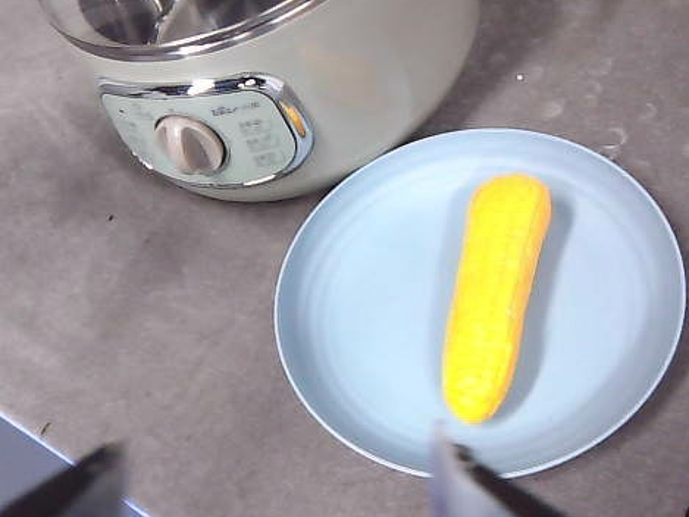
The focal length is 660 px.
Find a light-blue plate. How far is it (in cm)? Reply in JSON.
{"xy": [359, 316], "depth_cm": 37.3}
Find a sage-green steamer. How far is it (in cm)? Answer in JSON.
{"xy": [373, 66], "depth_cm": 34.5}
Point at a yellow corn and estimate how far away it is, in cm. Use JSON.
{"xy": [494, 293], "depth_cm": 31.4}
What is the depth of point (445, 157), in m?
0.385
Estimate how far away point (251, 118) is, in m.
0.344
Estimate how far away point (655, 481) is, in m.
0.294
